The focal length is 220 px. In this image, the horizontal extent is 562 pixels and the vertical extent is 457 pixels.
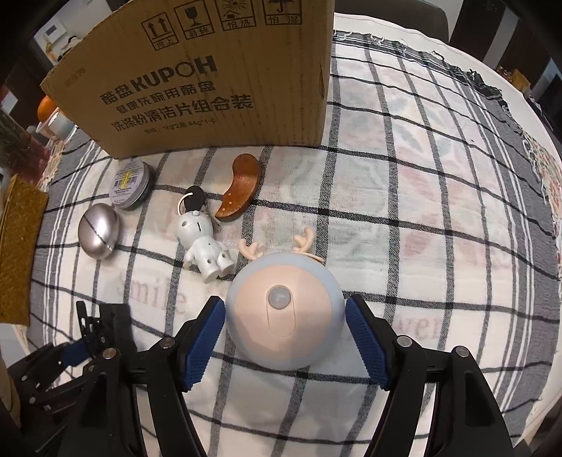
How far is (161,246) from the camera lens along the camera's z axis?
6.13 inches

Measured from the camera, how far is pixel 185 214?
0.134 metres

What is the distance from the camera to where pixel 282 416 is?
118 mm

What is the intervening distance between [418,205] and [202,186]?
177mm

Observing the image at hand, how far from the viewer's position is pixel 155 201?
16.7 centimetres

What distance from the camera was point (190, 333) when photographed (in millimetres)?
78

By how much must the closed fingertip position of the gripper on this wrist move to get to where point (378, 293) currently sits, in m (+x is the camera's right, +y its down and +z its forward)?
(0.063, -0.002, 0.006)

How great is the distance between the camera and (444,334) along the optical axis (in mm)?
122

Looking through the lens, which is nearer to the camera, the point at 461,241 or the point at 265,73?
the point at 265,73

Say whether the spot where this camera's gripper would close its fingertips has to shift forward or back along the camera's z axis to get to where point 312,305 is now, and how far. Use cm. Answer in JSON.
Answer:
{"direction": "back", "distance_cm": 2.1}

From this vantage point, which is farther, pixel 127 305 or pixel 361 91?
pixel 361 91

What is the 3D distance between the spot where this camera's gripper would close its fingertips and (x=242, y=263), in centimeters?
4.1

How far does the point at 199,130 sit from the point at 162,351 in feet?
0.514

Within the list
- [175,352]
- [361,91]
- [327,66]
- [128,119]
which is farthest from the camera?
[361,91]

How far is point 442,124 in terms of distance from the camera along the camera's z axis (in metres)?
0.169

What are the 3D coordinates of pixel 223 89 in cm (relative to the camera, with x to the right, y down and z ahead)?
(-3.8, -9.5, 10.7)

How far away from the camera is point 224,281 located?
0.477ft

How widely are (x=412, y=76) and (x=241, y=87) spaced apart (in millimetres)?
261

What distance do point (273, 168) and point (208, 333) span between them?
0.419ft

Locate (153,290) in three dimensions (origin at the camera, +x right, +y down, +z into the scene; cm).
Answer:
(-10.5, 3.9, 14.7)

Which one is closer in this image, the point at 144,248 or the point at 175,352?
the point at 175,352

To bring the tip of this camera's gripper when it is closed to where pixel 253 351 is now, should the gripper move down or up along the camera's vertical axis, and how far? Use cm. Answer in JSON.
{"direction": "down", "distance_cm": 2.4}

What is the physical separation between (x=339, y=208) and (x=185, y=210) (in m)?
0.119

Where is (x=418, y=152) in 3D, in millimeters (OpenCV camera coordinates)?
(125, -83, 160)

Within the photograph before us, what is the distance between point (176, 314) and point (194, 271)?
0.037 metres

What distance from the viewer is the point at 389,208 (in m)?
0.149

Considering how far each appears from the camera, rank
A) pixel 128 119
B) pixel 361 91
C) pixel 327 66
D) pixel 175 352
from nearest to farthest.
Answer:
pixel 175 352 < pixel 327 66 < pixel 128 119 < pixel 361 91
